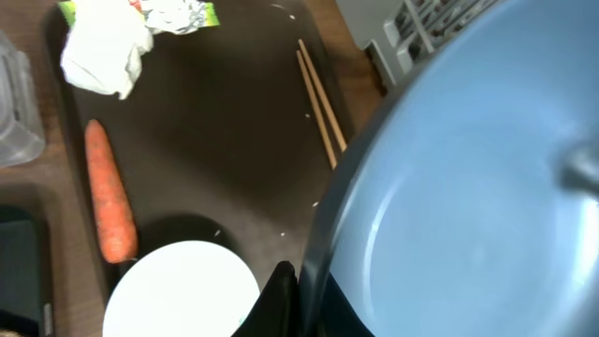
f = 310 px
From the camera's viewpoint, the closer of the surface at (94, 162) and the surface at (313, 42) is the surface at (94, 162).
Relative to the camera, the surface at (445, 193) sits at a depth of 5.2 inches.
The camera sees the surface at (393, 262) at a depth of 5.1 inches.
